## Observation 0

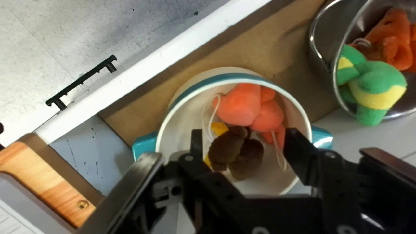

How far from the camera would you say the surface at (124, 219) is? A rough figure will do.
It's roughly 8 cm from the lens.
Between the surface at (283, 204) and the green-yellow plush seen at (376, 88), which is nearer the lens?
The surface at (283, 204) is closer to the camera.
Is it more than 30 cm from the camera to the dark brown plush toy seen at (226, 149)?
nope
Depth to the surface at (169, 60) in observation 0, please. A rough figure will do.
About 15 cm.
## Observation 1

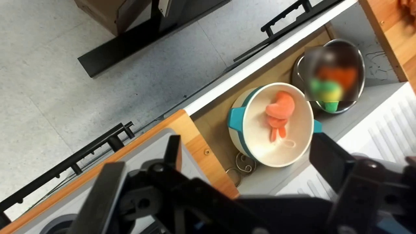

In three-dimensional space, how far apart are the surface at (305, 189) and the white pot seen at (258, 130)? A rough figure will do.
12 cm
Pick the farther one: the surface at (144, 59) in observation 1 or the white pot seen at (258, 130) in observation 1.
The more distant is the surface at (144, 59) in observation 1.
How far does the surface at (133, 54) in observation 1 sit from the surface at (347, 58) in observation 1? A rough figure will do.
65 cm
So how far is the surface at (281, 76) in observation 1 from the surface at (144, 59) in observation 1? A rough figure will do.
I get 55 cm.
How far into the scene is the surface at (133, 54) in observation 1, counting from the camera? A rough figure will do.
It's roughly 81 cm from the lens.
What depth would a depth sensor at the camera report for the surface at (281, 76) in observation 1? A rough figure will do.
41 cm.
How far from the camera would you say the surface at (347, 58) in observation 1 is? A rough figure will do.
Looks like 40 cm.
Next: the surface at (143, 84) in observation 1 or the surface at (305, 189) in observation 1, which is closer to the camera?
That would be the surface at (305, 189) in observation 1.
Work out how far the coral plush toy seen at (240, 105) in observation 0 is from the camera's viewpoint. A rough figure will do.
The camera is 20 cm from the coral plush toy seen at (240, 105) in observation 0.
